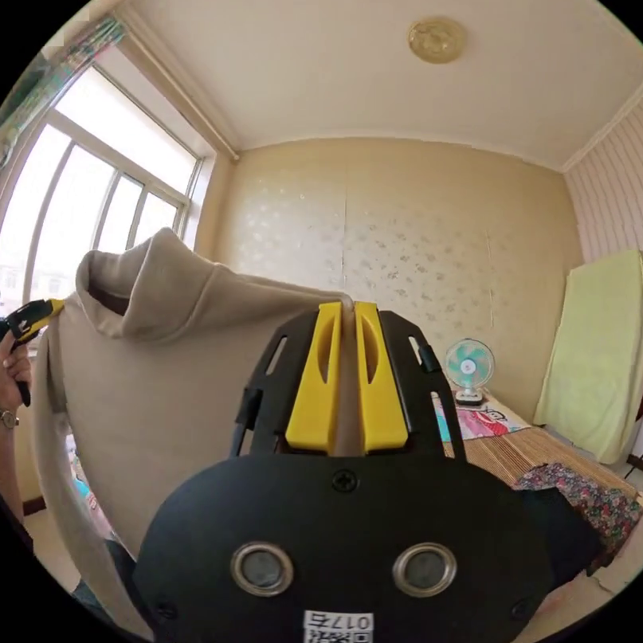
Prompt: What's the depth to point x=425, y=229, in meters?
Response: 1.64 meters

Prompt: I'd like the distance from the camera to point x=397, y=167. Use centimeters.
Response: 168 centimeters

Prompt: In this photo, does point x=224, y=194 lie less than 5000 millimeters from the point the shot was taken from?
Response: yes

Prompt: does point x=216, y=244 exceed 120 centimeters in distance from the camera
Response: yes

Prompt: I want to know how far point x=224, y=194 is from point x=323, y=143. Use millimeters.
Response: 1199 millimeters

